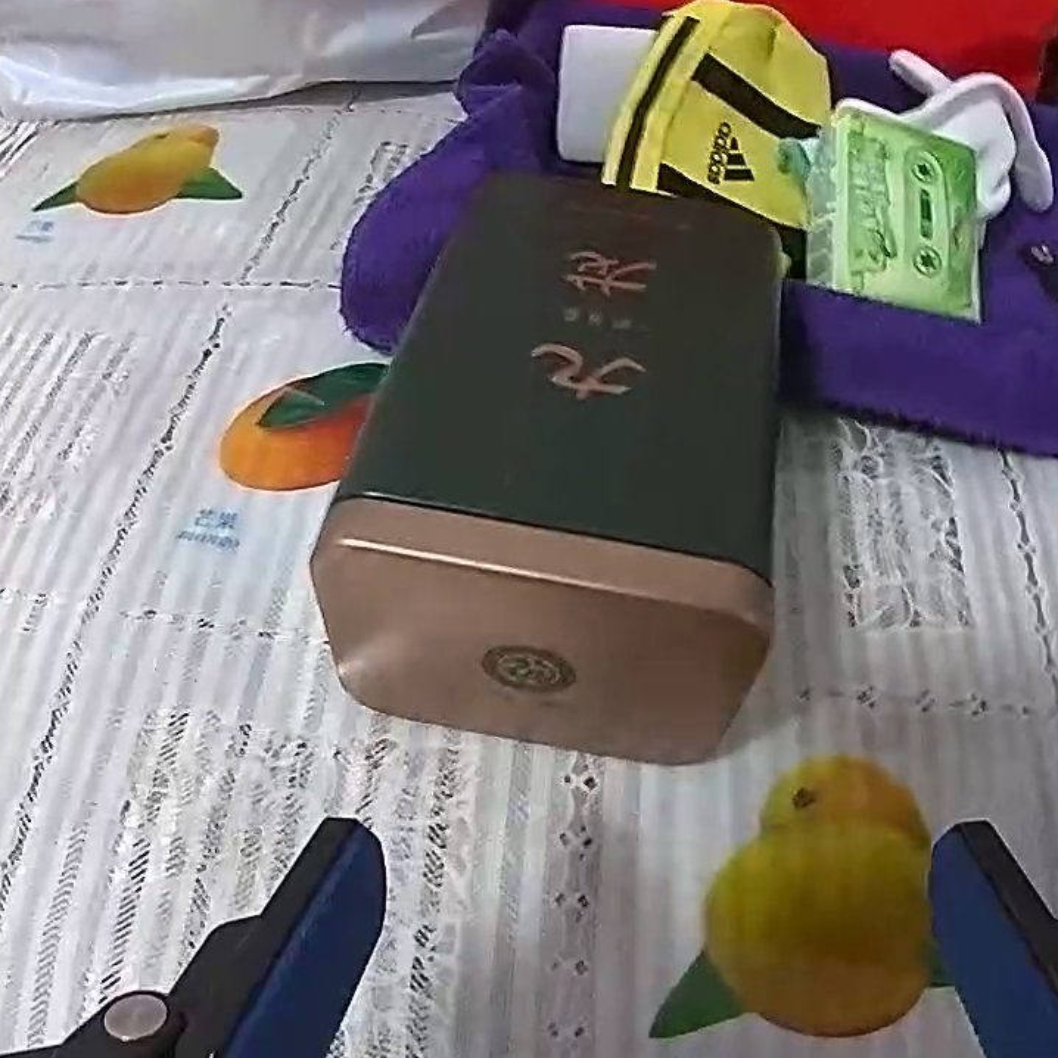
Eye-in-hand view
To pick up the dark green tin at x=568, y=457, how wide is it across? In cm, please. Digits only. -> 7.5
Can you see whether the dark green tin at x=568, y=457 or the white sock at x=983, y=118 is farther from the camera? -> white sock
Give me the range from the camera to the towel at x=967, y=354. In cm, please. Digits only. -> 24.3
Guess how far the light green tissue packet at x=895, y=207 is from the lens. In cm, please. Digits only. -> 25.1
